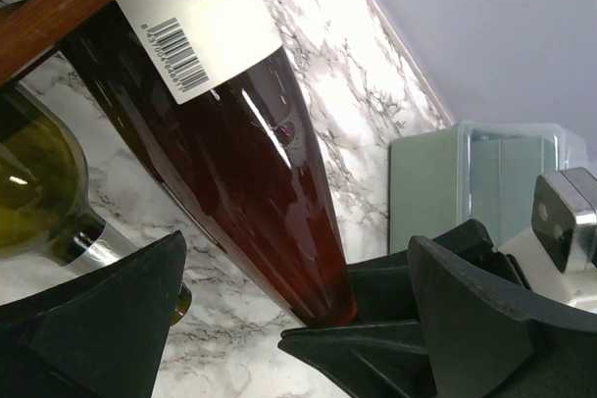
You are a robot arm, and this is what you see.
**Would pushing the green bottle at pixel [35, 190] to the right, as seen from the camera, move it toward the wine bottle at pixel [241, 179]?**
yes

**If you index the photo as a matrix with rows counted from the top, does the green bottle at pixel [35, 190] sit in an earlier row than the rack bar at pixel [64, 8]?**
no

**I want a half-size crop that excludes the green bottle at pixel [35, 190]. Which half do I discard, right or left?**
left

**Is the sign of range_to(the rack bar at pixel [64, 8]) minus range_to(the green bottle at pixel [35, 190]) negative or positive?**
negative

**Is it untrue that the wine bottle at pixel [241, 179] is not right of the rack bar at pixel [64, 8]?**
yes

